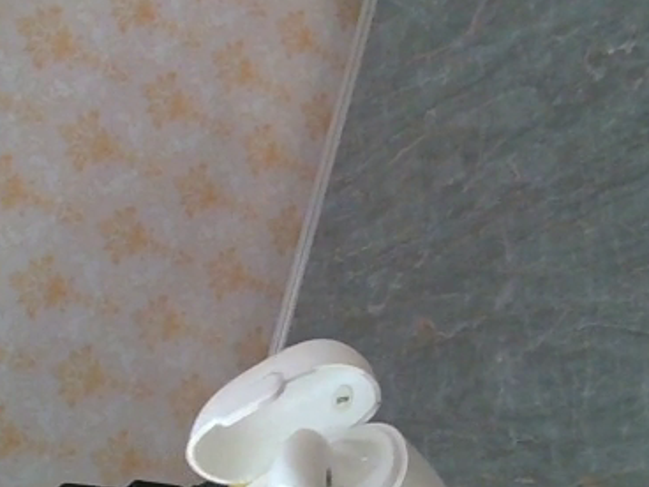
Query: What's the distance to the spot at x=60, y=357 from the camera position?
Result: 62.8 cm
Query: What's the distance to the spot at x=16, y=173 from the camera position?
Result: 60.8 cm
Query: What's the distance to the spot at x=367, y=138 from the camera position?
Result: 68.8 cm
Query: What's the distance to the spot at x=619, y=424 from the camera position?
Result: 41.0 cm
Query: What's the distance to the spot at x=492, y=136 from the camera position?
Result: 56.5 cm
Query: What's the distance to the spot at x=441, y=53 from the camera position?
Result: 64.7 cm
